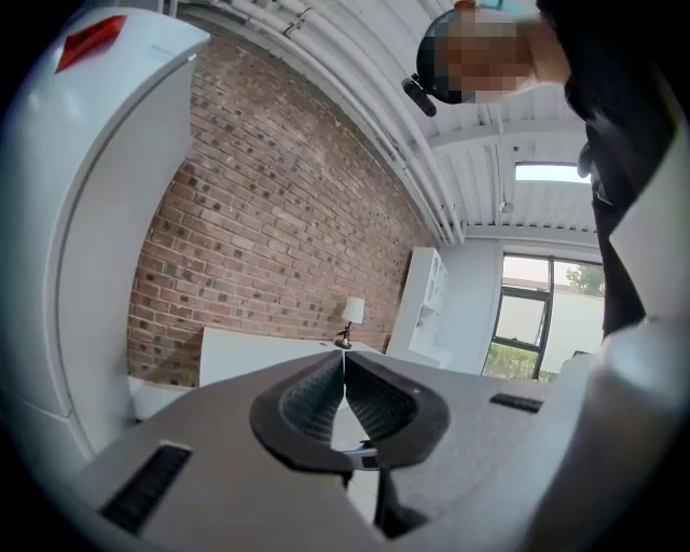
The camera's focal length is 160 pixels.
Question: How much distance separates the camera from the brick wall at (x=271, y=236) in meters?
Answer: ~0.838 m

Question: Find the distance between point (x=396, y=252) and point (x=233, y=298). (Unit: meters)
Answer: ~1.564 m

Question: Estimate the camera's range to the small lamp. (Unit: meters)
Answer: ~1.144 m

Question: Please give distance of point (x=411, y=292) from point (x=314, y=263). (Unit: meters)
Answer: ~1.209 m

